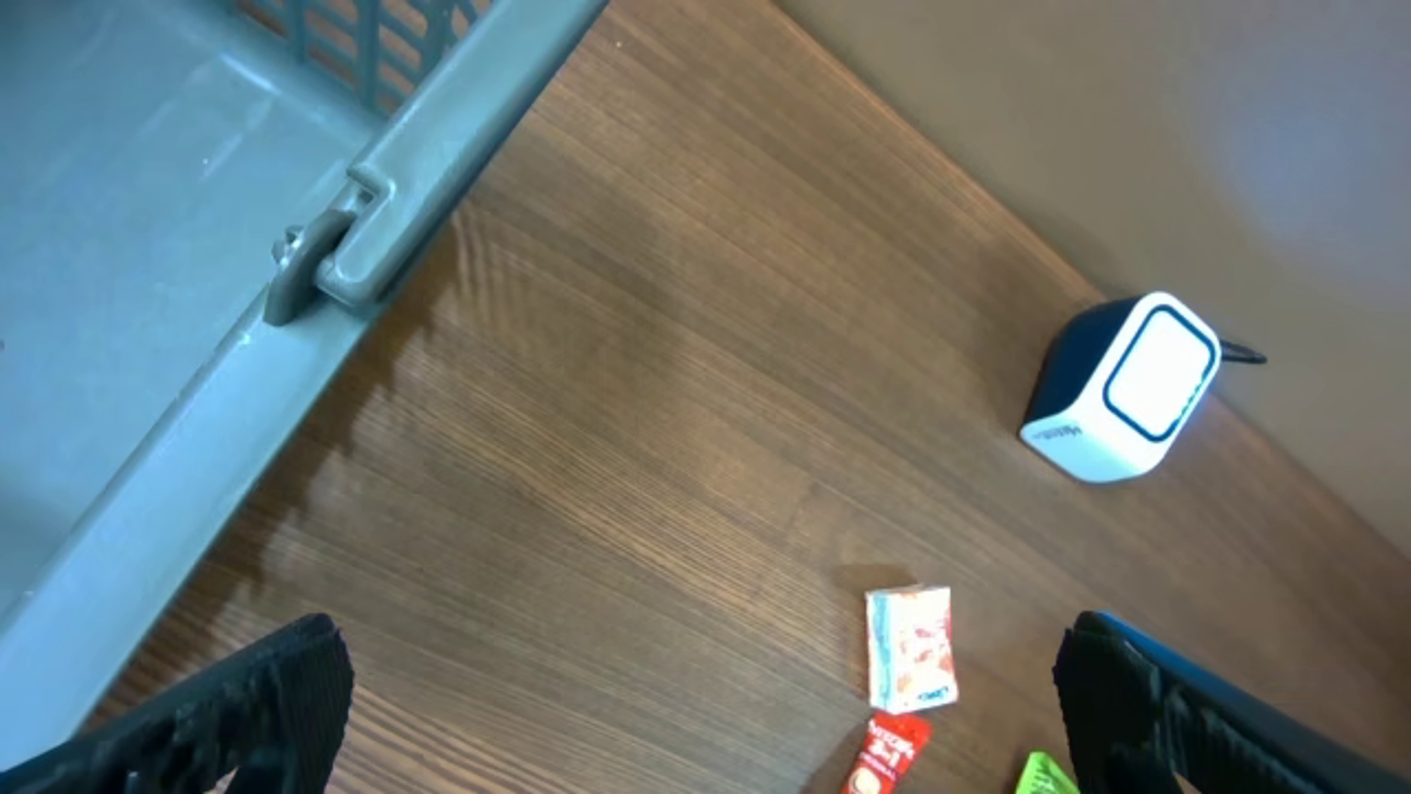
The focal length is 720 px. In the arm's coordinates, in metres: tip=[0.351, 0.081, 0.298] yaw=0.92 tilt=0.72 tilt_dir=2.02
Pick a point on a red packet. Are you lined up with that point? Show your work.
Red packet: at (898, 731)
Going straight down, the gripper lands at: (483, 554)
Error right in the image ≈ 0.257 m
Error up in the image ≈ -0.110 m
Image right, in the arm's axes = (cos(yaw), sin(yaw)) = (cos(0.92), sin(0.92)) = (0.606, 0.796)
Image up, in the arm's axes = (-sin(yaw), cos(yaw)) = (-0.796, 0.606)
Move = error right * image right + error up * image up = 0.257 * (0.606, 0.796) + (-0.110) * (-0.796, 0.606) = (0.243, 0.138) m
New position = tip + move = (0.351, 0.081) + (0.243, 0.138) = (0.594, 0.219) m
Length of the move = sqrt(0.243^2 + 0.138^2) = 0.279 m
Lined up (within 0.02 m)? 0.279 >= 0.02, so no
